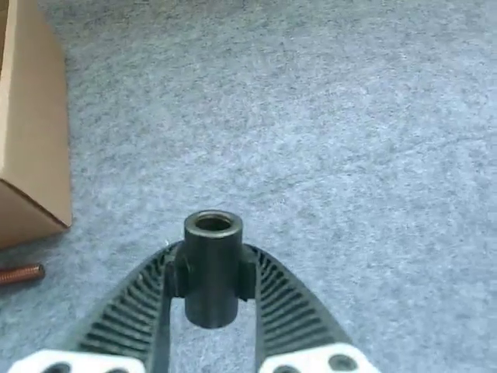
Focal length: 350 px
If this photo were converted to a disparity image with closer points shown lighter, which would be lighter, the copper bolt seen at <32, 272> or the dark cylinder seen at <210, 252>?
the dark cylinder

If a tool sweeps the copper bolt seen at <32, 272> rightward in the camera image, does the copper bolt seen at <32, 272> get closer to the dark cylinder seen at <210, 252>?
yes

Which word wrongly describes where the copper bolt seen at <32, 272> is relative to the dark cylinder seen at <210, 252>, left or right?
right

